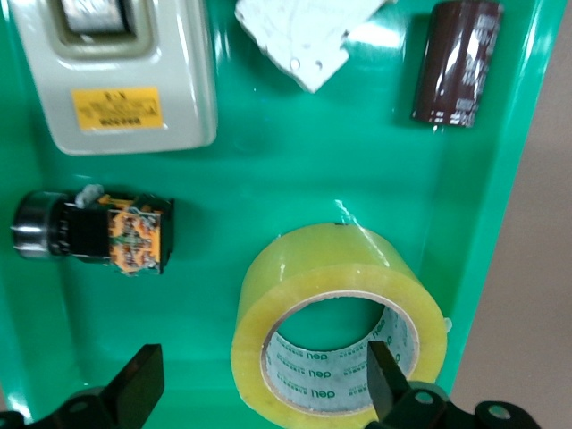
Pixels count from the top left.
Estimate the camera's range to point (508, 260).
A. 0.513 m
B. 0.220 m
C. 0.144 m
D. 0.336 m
B. 0.220 m

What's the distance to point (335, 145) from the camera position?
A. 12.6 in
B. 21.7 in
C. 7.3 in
C. 7.3 in

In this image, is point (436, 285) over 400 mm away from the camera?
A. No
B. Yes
A. No

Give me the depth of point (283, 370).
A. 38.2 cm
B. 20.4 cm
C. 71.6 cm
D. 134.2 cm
B. 20.4 cm

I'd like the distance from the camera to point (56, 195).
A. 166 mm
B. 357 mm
A. 166 mm

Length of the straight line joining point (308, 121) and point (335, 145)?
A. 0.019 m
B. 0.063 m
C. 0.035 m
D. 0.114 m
A. 0.019 m

